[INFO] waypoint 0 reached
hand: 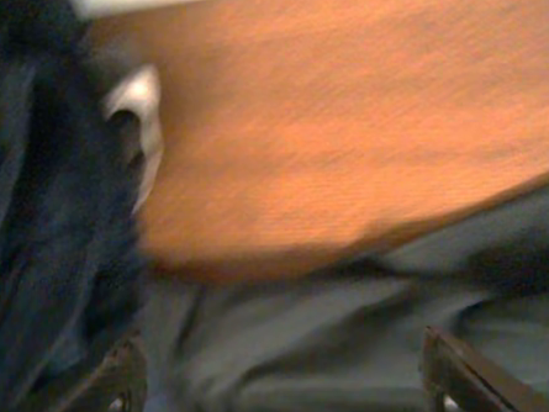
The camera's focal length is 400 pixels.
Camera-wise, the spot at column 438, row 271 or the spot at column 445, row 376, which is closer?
The spot at column 445, row 376.
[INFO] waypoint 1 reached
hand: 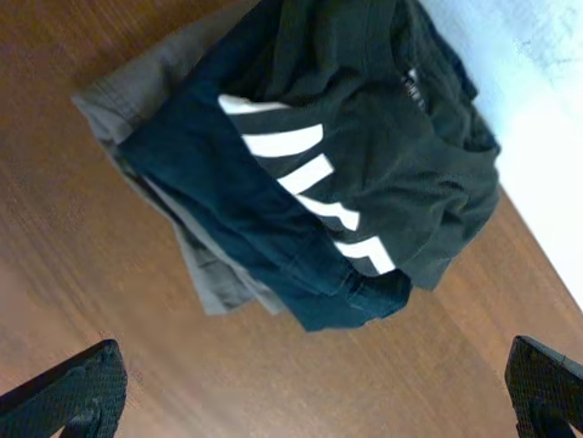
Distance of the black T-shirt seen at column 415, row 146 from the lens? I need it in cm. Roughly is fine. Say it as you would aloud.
Twenty-seven centimetres.
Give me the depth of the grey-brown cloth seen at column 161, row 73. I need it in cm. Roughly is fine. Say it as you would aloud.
Thirty-two centimetres.
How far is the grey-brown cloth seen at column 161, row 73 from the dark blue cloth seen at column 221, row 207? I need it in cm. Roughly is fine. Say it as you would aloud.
Twelve centimetres.
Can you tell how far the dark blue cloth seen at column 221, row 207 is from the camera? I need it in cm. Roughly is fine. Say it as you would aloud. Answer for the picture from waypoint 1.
Twenty-nine centimetres.
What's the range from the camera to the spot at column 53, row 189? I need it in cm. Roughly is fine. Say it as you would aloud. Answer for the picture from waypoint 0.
Seventeen centimetres.
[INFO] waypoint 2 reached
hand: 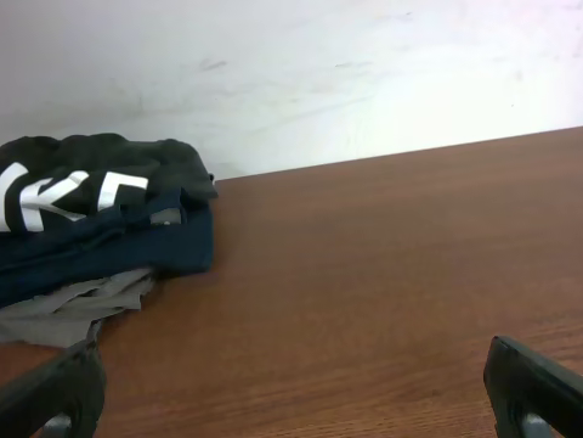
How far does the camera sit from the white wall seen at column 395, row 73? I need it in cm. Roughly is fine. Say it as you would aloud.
Fifty-seven centimetres.
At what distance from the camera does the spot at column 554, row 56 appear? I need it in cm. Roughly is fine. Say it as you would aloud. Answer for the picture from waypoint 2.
Fifty-eight centimetres.
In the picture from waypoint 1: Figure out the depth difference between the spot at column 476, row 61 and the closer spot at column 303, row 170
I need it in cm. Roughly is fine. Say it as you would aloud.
Eleven centimetres.
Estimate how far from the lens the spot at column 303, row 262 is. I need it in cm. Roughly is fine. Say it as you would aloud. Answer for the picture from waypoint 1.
Thirty centimetres.
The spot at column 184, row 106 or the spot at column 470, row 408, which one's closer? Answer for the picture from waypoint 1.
The spot at column 184, row 106.
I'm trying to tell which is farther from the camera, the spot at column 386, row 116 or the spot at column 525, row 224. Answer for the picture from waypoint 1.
The spot at column 525, row 224.
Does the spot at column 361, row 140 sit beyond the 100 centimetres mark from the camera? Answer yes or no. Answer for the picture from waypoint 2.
No.
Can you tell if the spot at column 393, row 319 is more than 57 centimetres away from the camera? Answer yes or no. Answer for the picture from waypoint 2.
No.
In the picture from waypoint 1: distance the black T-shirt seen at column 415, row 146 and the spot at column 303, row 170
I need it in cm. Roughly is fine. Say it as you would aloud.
Eight centimetres.
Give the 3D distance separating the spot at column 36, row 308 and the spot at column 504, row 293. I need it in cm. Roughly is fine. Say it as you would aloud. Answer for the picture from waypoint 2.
Forty-one centimetres.
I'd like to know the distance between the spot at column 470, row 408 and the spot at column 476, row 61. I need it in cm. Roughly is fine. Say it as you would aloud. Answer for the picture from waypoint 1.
Thirty-eight centimetres.
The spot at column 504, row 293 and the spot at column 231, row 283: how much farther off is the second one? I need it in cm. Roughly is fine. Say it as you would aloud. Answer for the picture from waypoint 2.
Six centimetres.
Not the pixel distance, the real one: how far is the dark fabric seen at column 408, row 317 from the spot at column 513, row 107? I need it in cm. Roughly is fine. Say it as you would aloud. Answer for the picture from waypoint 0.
Twelve centimetres.
